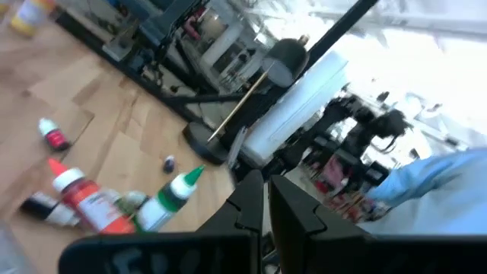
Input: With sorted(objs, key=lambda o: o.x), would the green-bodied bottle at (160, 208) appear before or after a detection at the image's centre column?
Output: before
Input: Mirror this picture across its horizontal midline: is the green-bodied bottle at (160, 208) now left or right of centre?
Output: left
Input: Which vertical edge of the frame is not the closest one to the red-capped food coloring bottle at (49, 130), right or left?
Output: right
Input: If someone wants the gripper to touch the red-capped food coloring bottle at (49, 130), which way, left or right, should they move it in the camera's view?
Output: left
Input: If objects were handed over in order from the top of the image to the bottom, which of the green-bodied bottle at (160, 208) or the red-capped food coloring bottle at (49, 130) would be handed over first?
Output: the red-capped food coloring bottle
